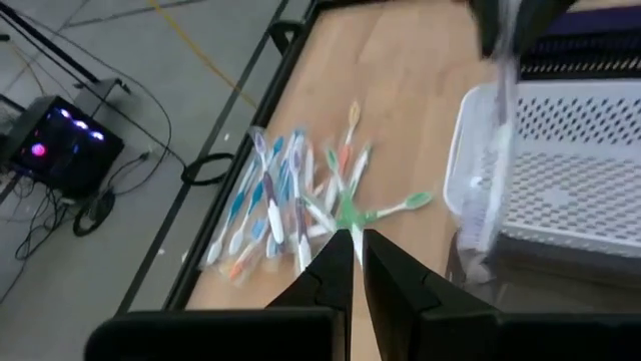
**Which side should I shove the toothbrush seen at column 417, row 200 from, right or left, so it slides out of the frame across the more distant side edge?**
right

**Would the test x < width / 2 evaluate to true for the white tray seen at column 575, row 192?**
no

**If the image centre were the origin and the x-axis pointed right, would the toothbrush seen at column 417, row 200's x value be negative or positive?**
positive

